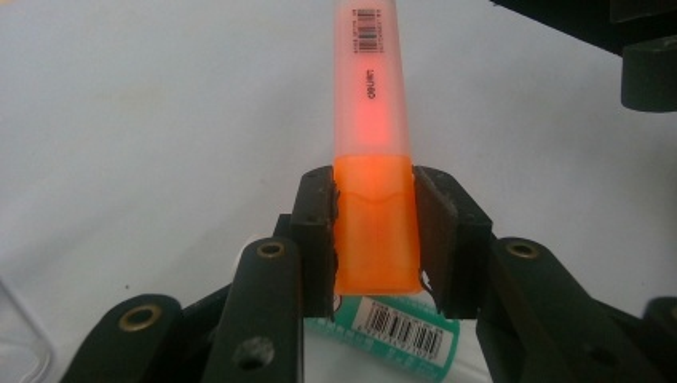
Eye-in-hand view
The spot at pixel (414, 197) is how far from the camera?
=> about 0.091m
The spot at pixel (358, 305) is how far from the camera?
=> about 0.119m
The spot at pixel (201, 37) is how far from the camera?
=> about 0.229m
The spot at pixel (475, 206) is how far from the camera?
=> about 0.076m
The spot at pixel (230, 88) is how far from the camera?
=> about 0.206m
The spot at pixel (615, 110) is how far from the camera?
=> about 0.218m
